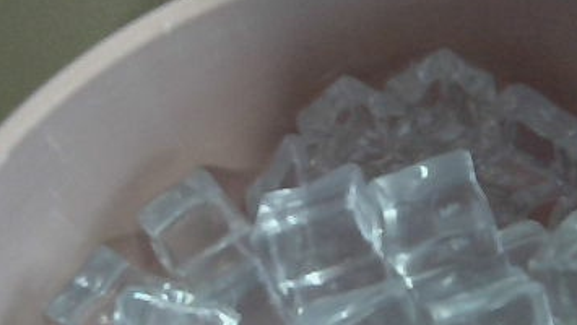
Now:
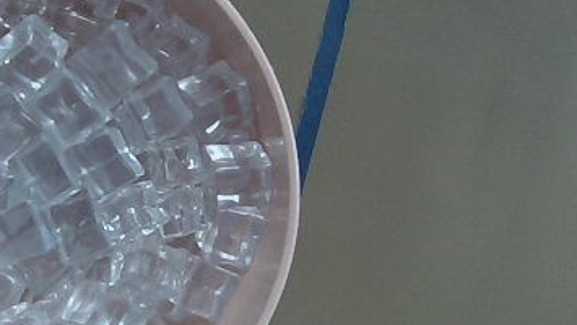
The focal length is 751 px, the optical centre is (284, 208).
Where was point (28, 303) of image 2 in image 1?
out of view
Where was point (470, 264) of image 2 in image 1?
out of view
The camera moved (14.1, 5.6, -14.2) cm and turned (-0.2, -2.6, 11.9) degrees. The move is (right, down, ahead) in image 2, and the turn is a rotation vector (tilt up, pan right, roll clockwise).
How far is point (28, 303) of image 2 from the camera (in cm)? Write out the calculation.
In image 1: out of view, so can't triangulate
Depth by eye ~ 30.5 cm
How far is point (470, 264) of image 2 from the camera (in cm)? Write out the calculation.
In image 1: out of view, so can't triangulate
Depth by eye ~ 35.8 cm
